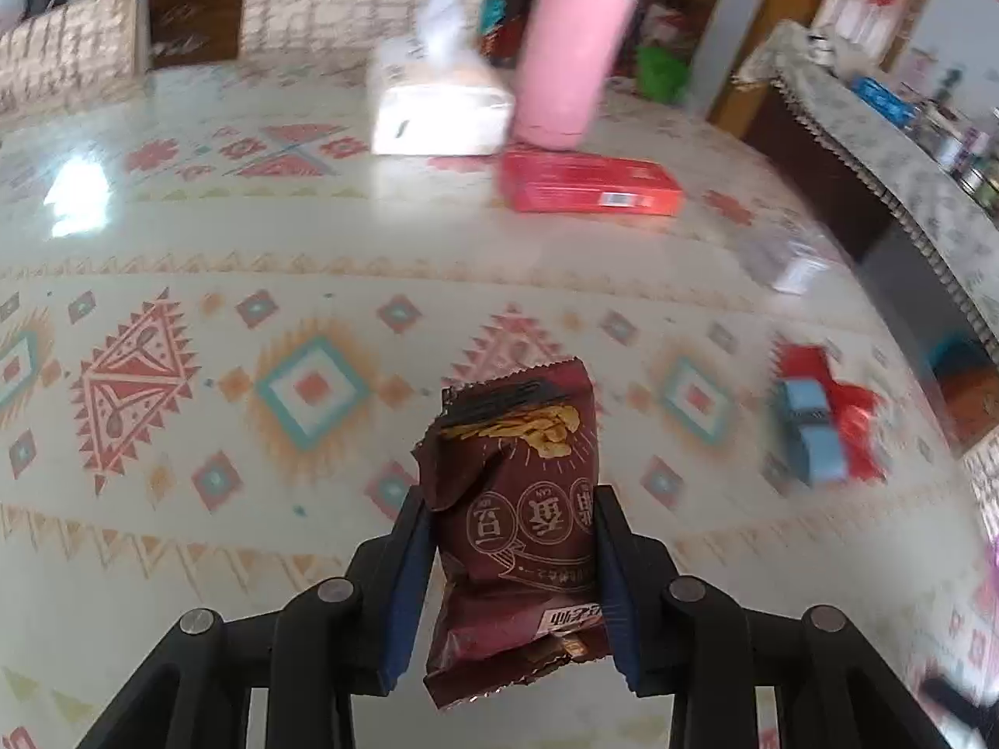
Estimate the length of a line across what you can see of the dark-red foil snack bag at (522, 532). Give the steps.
Real span ≈ 3.4 cm
Opposite edges: (435, 537), (591, 529)
Span in pixels = √((591 − 435)² + (537 − 529)²) = 156 px
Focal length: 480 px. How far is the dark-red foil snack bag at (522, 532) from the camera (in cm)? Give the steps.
Depth = focal length × real span ÷ span in pixels = 480 × 3.4 ÷ 156 = 10.5 cm
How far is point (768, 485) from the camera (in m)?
0.213
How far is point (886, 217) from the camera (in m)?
1.266
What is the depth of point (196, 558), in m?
0.137
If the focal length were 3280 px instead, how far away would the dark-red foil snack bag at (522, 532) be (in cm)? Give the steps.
Depth = focal length × real span ÷ span in pixels = 3280 × 3.4 ÷ 156 = 71.5 cm
